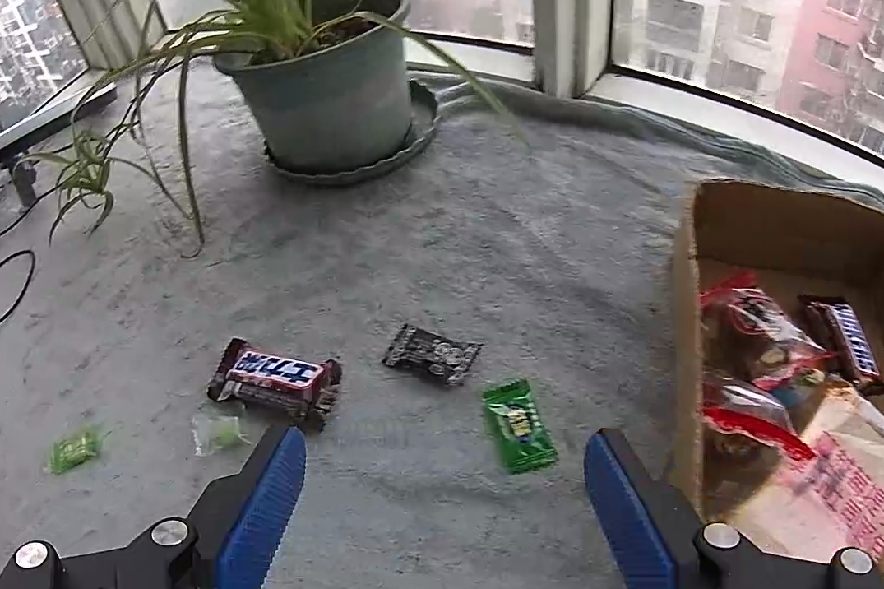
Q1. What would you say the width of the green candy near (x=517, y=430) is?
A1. 2.5 cm.

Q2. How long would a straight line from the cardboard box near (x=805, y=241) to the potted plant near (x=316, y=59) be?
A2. 33.0 cm.

